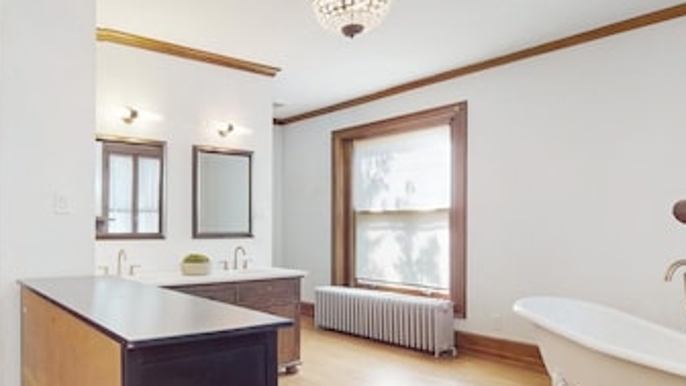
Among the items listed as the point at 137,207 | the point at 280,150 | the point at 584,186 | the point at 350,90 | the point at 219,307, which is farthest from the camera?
the point at 280,150

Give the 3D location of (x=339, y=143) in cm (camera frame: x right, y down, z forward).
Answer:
(-11, -57, 618)

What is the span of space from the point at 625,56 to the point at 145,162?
363 centimetres

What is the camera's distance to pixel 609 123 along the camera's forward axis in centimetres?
440

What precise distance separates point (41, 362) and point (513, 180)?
161 inches

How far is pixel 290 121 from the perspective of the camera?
6.79m

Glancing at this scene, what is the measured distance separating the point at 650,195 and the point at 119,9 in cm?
392

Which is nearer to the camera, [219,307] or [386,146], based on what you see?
[219,307]

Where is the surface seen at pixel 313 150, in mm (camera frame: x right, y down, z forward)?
(-438, -527, 6497)

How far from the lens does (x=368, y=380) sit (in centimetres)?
395

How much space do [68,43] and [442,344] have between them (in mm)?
3952

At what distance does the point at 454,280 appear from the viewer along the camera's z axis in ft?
16.9

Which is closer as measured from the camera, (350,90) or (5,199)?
(5,199)

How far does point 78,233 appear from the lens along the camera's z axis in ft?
7.92

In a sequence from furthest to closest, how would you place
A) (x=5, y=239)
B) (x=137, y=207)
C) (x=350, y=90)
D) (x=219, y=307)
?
(x=350, y=90) → (x=137, y=207) → (x=5, y=239) → (x=219, y=307)

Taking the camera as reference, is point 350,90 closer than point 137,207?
No

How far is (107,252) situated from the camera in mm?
3498

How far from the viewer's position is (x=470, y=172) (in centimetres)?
514

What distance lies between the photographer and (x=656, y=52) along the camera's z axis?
13.9 feet

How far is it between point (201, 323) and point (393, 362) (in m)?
3.50

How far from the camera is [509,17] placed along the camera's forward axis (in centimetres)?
402

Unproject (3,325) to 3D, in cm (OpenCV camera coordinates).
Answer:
(-162, 63, 208)

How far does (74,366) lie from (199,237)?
8.76 feet
